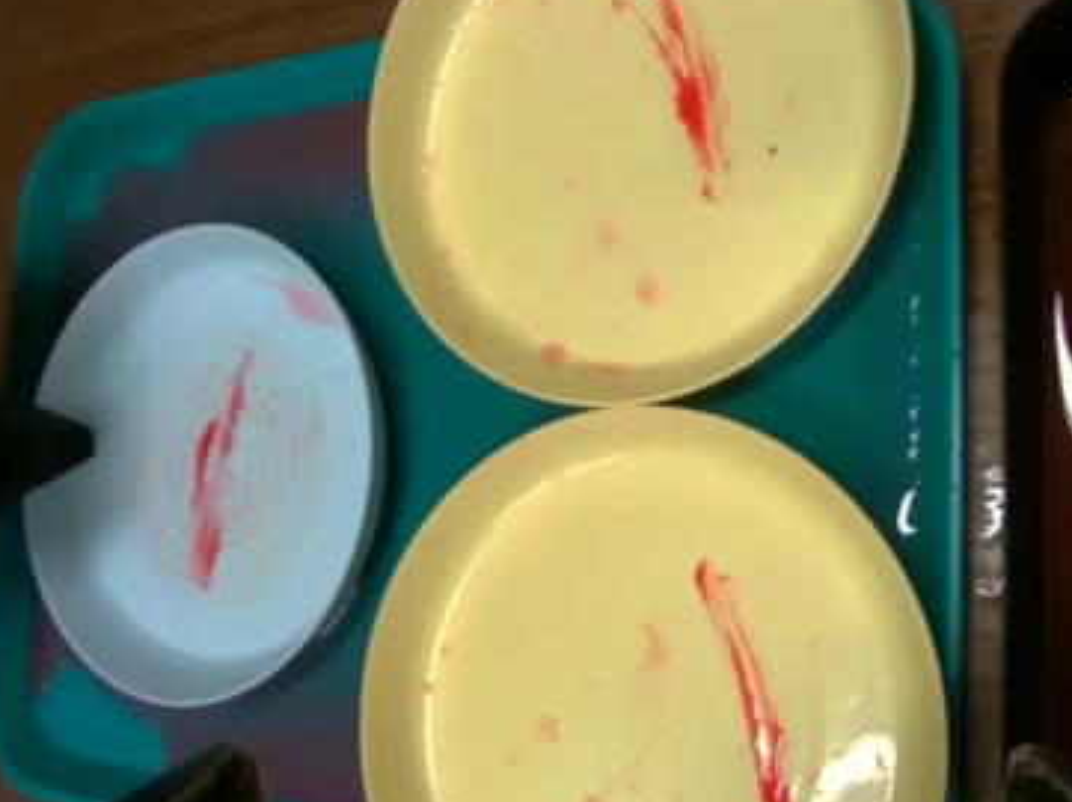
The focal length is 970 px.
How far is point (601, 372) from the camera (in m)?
0.318
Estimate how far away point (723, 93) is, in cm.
30.8
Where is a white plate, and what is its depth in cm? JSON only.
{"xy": [197, 536], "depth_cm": 39.5}
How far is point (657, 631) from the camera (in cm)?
30.2
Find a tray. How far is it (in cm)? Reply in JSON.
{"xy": [230, 147], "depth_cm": 41.2}
